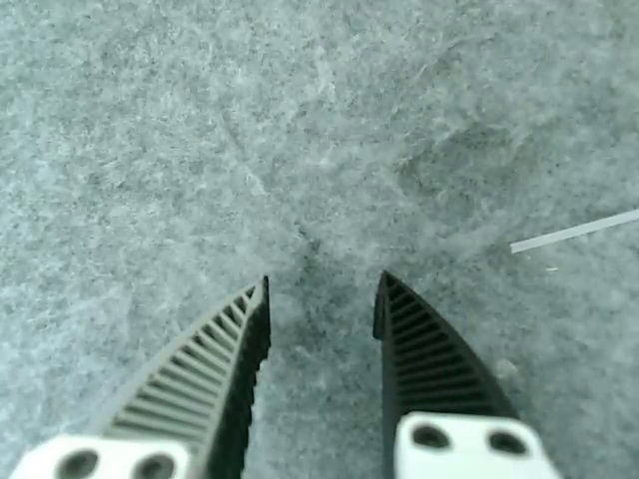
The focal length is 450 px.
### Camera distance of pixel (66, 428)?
It's roughly 13.6 cm from the lens.

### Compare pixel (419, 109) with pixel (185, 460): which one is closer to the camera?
The nearer one is pixel (185, 460).

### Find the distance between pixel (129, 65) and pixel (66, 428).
I'd say 12.1 cm.

